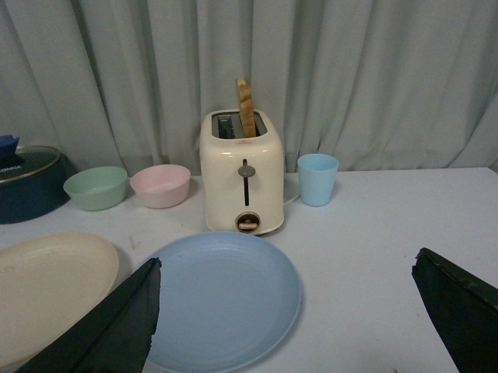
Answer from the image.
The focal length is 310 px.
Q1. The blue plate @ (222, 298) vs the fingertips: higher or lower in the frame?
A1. lower

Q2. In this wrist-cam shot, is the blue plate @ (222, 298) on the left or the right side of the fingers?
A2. left

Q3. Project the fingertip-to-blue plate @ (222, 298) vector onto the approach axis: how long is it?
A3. approximately 20.4cm

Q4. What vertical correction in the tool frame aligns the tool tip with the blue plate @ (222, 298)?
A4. 25.7cm down

